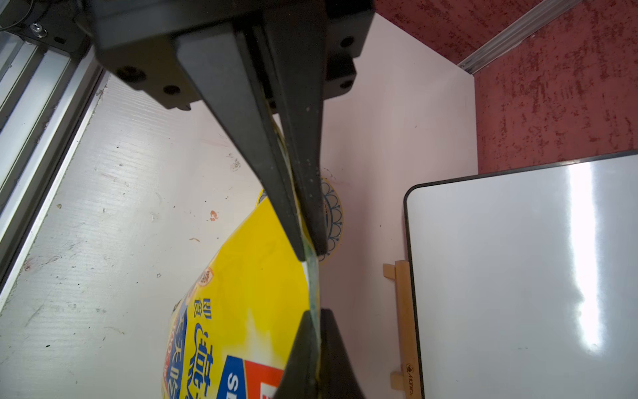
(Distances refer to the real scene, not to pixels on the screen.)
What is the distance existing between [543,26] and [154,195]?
32.55 inches

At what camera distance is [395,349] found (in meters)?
0.368

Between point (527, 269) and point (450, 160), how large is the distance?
0.296 m

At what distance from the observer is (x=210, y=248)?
289 millimetres

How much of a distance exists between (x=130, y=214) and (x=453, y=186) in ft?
1.376

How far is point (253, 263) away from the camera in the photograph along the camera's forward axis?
13.2cm

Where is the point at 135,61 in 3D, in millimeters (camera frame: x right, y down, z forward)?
(-58, -40, 71)

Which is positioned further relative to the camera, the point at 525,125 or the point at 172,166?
the point at 525,125

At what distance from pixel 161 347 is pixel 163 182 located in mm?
179

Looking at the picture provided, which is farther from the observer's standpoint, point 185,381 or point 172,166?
point 172,166

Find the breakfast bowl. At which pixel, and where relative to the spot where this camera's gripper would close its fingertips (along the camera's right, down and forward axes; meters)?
(334,213), offset (0.026, -0.027, 0.221)

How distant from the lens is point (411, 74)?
0.509 meters

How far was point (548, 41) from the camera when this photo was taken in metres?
0.487

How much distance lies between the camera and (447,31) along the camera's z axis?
57.5 cm

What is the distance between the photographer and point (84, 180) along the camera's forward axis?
25.2 centimetres

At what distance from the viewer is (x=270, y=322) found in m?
0.114

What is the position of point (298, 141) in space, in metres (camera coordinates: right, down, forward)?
(-0.006, -0.017, 0.076)
